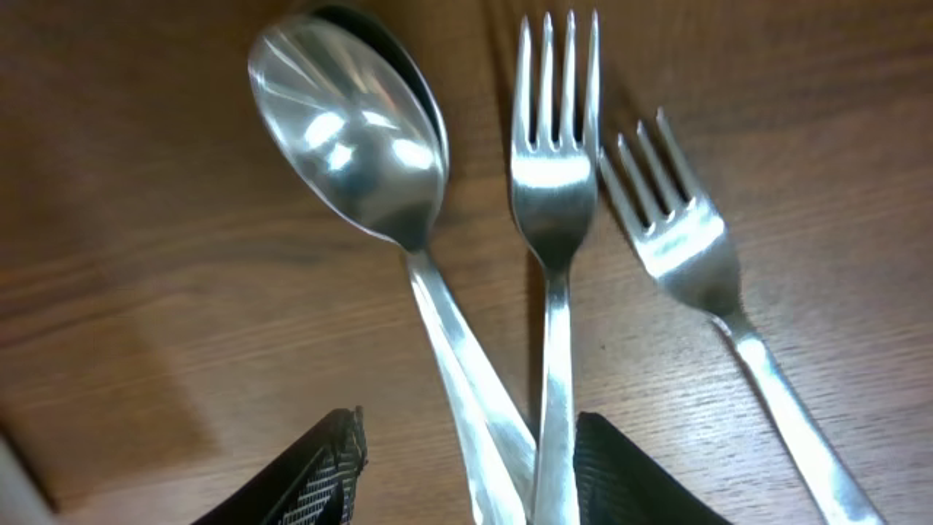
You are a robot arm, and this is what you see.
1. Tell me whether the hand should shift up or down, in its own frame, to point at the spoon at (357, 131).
up
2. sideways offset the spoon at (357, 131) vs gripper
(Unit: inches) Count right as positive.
-1.2
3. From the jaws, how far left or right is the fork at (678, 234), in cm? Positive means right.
6.6
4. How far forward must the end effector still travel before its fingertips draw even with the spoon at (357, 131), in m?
0.063
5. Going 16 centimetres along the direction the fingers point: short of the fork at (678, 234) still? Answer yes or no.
no
